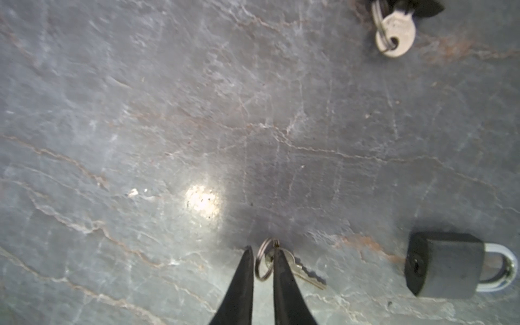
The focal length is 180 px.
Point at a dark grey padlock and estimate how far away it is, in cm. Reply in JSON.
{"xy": [444, 264], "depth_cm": 9.1}
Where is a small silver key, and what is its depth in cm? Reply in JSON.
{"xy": [308, 277], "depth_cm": 10.6}
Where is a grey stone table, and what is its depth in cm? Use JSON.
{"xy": [140, 126], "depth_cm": 9.4}
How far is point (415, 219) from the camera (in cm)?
10.0
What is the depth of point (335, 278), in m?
0.11
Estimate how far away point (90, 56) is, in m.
0.09
